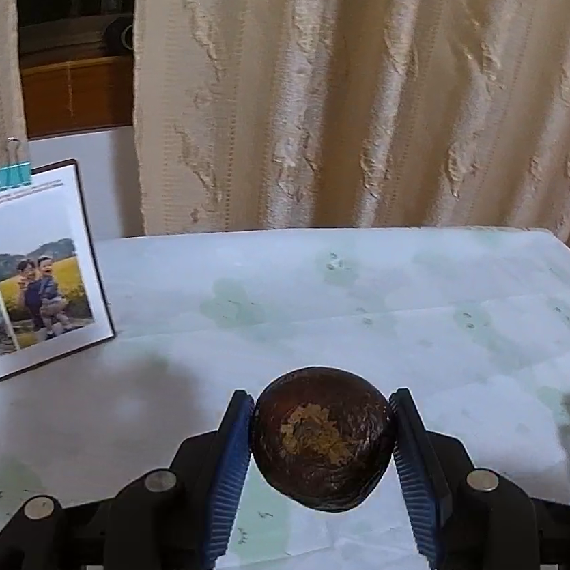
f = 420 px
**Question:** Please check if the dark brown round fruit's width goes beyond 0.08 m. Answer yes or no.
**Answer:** no

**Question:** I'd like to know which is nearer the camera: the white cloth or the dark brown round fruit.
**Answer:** dark brown round fruit

